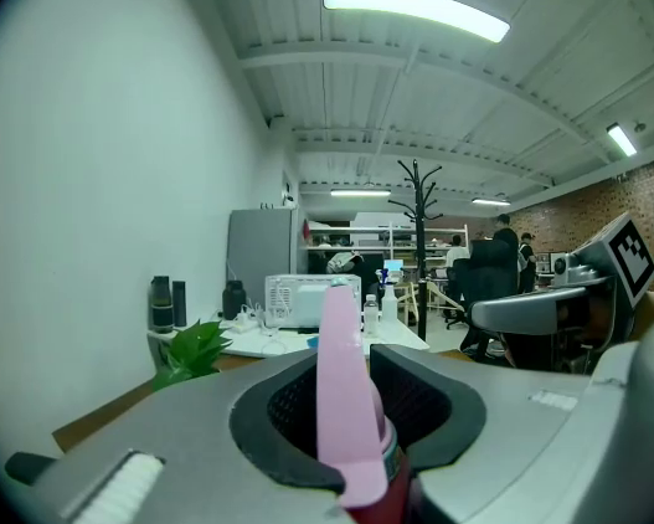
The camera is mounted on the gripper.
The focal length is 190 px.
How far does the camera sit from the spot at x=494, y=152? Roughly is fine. 194 cm.
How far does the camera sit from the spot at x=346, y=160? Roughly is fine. 275 cm.
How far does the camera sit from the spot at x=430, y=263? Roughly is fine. 355 cm.
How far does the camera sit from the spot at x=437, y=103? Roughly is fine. 140 cm.
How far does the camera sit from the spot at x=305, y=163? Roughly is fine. 286 cm.
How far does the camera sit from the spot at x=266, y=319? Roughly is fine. 84 cm.
